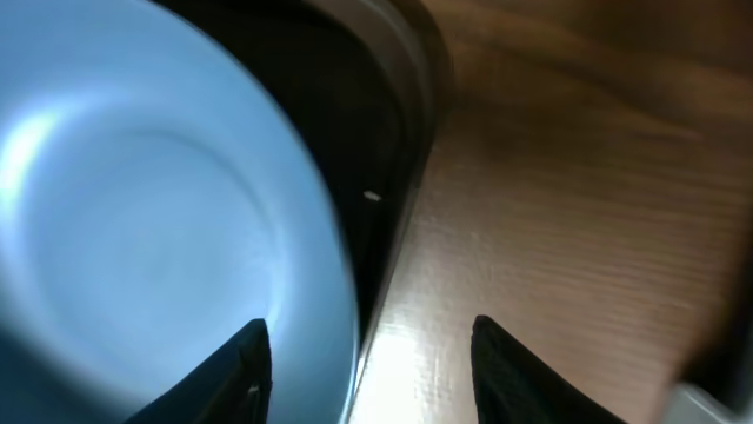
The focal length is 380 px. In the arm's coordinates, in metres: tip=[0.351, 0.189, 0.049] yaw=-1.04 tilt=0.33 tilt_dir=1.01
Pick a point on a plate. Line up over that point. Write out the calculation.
Plate: at (171, 236)
Going straight down, the gripper lands at: (396, 277)
Error right in the image ~ -0.098 m
Error up in the image ~ 0.012 m
Image right, in the arm's axes = (cos(yaw), sin(yaw)) = (cos(-1.04), sin(-1.04)) = (0.506, -0.862)
Image up, in the arm's axes = (-sin(yaw), cos(yaw)) = (0.862, 0.506)
Move = error right * image right + error up * image up = -0.098 * (0.506, -0.862) + 0.012 * (0.862, 0.506) = (-0.039, 0.091) m
New position = tip + move = (0.351, 0.189) + (-0.039, 0.091) = (0.312, 0.280) m
Distance to move = sqrt((-0.039)**2 + 0.091**2) = 0.099 m
Lined up already (within 0.02 m)? 0.099 >= 0.02, so no
